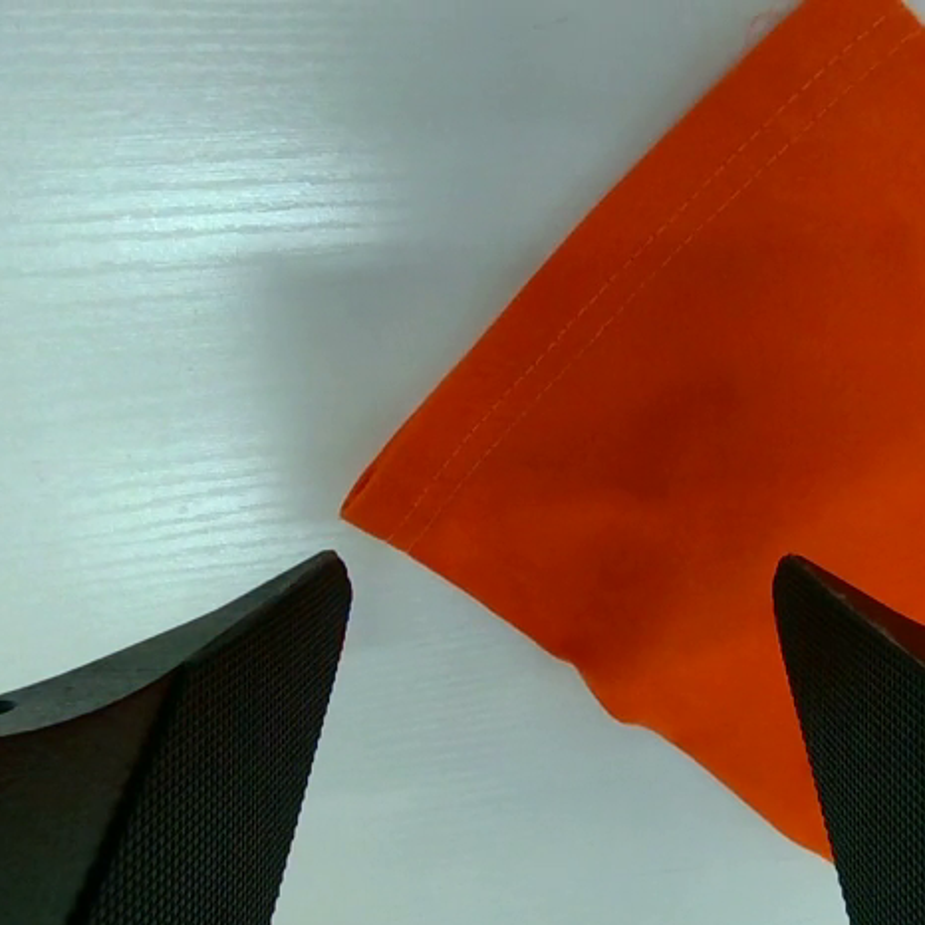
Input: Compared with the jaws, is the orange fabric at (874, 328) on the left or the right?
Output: right
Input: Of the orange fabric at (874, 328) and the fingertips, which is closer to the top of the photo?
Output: the orange fabric at (874, 328)
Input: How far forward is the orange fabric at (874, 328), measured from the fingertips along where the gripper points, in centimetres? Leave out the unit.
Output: 6.3
